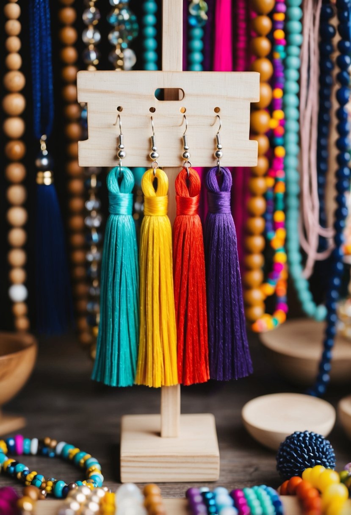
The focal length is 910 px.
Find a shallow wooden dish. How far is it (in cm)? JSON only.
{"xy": [286, 417], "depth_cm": 34.6}
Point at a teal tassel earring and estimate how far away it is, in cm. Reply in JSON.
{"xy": [118, 283], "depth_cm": 31.7}
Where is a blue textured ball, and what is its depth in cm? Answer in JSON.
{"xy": [303, 453], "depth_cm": 31.0}
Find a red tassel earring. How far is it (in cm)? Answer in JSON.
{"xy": [189, 278], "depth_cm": 31.8}
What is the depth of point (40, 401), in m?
0.377
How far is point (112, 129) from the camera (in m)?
0.311
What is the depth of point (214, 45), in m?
0.362
